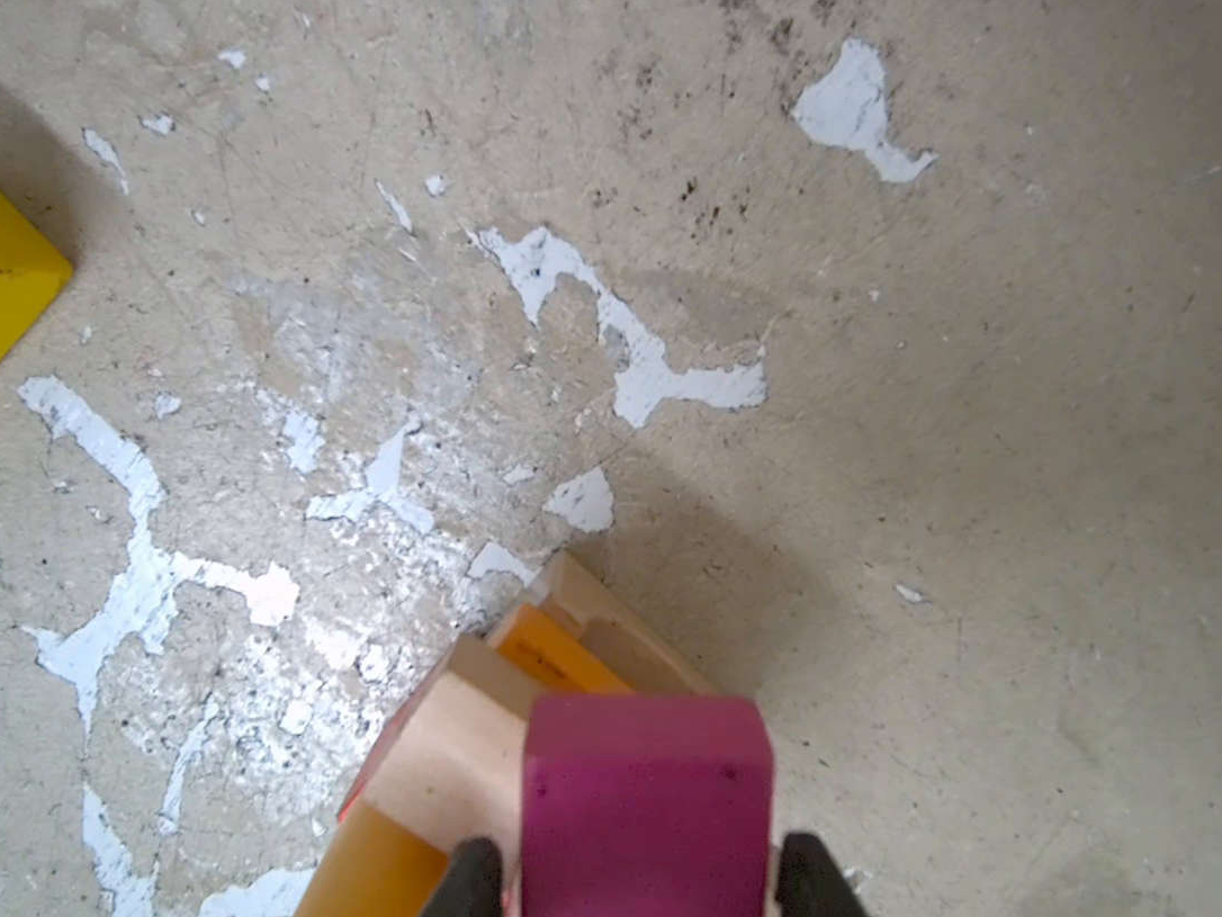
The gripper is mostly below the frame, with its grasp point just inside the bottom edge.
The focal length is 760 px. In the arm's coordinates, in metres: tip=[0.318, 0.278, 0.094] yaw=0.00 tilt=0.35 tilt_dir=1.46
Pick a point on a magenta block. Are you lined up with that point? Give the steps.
Magenta block: at (643, 893)
Going straight down, the gripper lands at: (626, 888)
Error right in the image ≈ 0.002 m
Error up in the image ≈ 0.003 m
Image right, in the arm's axes = (cos(yaw), sin(yaw)) = (cos(0.00), sin(0.00)) = (1.000, 0.000)
Image up, in the arm's axes = (-sin(yaw), cos(yaw)) = (0.000, 1.000)
Move = error right × image right + error up × image up = 0.002 × (1.000, 0.000) + 0.003 × (0.000, 1.000) = (0.002, 0.003) m
Target = tip + move = (0.318, 0.278) + (0.002, 0.003) = (0.320, 0.281) m
Distance to move = √(0.002² + 0.003²) = 0.004 m
Lined up (within 0.02 m)? 0.004 < 0.02, so yes
